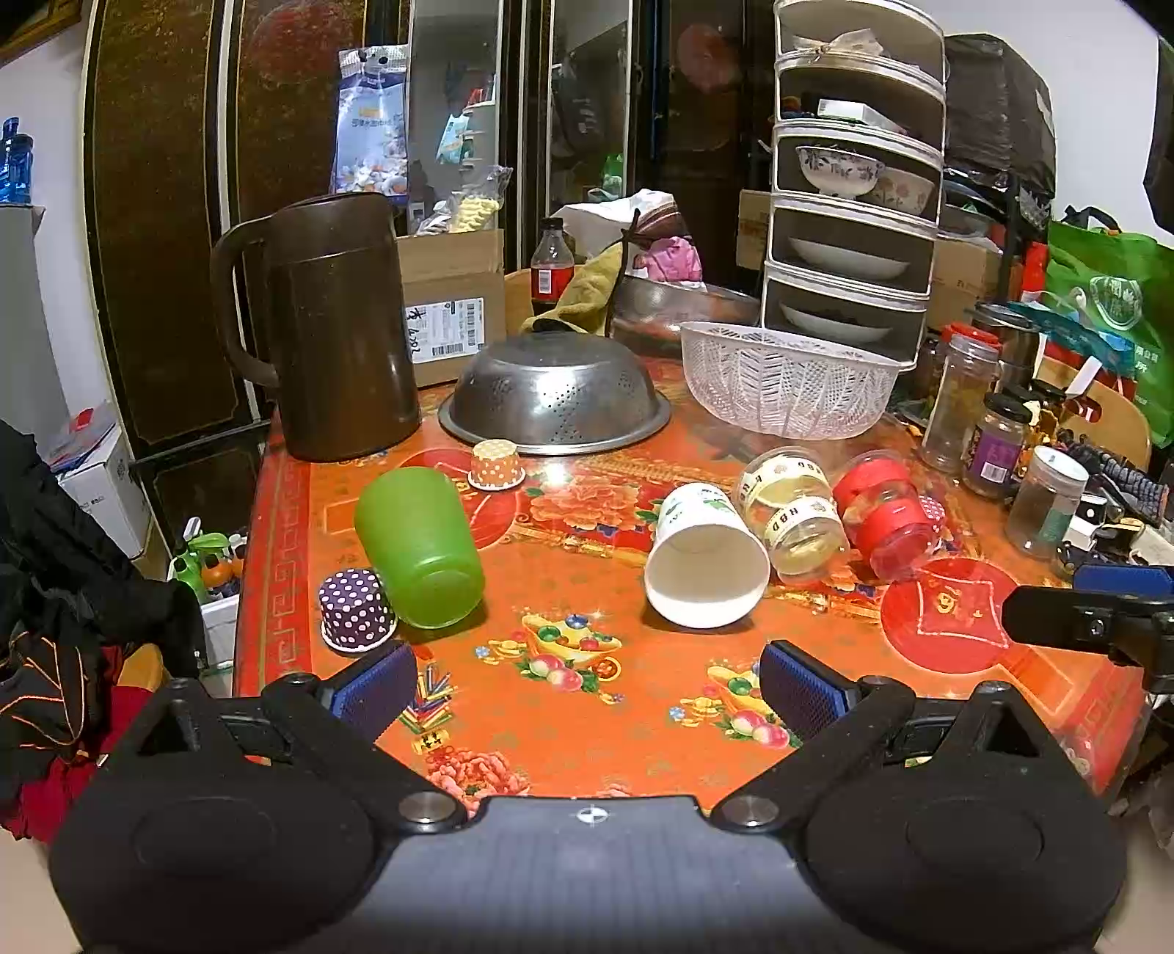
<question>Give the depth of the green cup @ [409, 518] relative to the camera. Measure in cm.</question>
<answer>31.0cm.</answer>
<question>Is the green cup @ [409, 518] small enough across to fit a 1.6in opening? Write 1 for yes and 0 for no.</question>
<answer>0</answer>
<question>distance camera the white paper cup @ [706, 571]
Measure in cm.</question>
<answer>The camera is 31.2cm from the white paper cup @ [706, 571].</answer>
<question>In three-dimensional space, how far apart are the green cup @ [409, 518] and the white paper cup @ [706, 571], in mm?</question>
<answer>Somewhere around 176mm.</answer>
